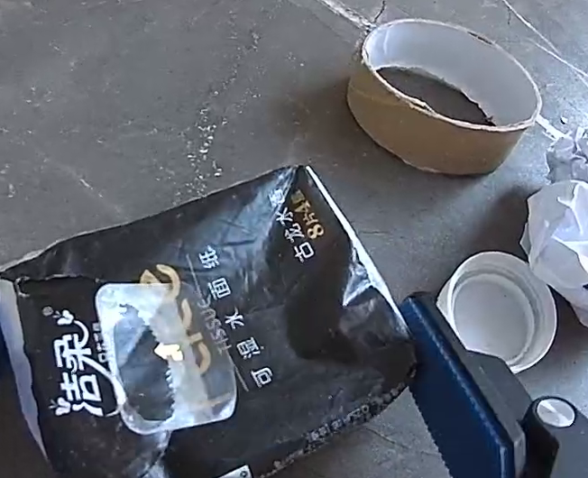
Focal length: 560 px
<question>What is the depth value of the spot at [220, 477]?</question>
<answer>About 9.0 centimetres</answer>
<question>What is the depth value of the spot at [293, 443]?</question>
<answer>About 9.5 centimetres</answer>
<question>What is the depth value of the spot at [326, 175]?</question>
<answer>About 15.0 centimetres</answer>
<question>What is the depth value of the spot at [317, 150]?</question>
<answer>About 15.4 centimetres</answer>
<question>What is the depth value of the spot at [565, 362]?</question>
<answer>About 13.4 centimetres</answer>
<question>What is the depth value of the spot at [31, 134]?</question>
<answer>About 14.0 centimetres</answer>
